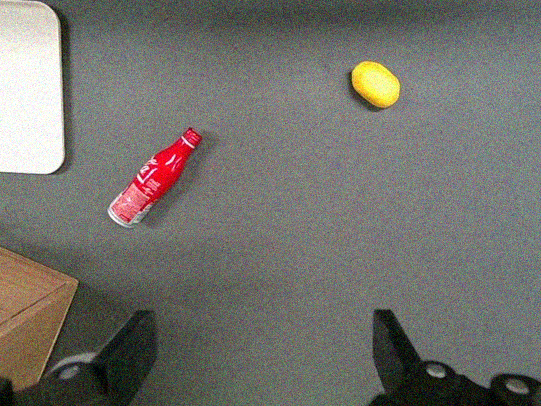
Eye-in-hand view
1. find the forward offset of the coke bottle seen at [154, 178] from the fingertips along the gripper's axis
The approach depth from the fingertips to the coke bottle seen at [154, 178] is about 40.5 centimeters.
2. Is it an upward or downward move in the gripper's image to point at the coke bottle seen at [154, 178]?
Per the wrist feed, pointing the jaws at the coke bottle seen at [154, 178] needs a move up.
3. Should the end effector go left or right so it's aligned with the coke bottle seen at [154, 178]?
From the hand's current position, the coke bottle seen at [154, 178] is to the left.
